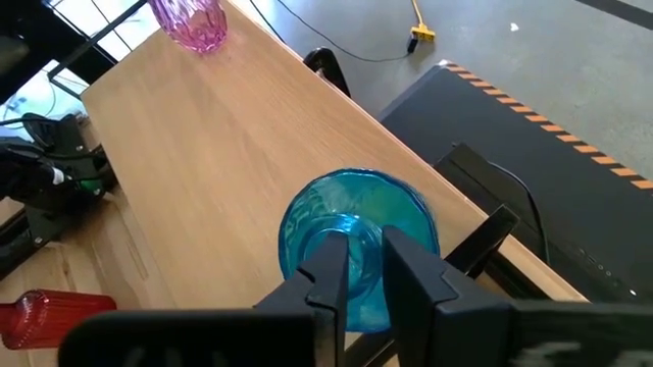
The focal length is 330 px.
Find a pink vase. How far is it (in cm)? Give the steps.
Pixel: (191, 19)
Opposite edges: (161, 27), (227, 27)
Size in pixels = 227 − 161 = 66 px
Real size ≈ 5.9 cm
Depth = focal length × real size ÷ size in pixels = 330 × 5.9 ÷ 66 = 29.5 cm
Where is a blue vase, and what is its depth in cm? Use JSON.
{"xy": [354, 200], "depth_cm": 11.8}
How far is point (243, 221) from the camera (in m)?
0.248
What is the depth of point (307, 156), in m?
0.255
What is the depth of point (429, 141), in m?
1.287
